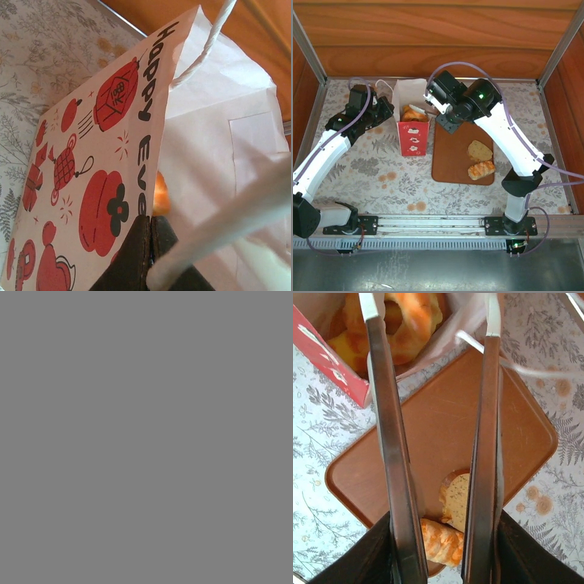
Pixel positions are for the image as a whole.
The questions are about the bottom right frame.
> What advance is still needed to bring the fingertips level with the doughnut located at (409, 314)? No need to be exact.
approximately 21 cm
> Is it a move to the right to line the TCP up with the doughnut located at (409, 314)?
no
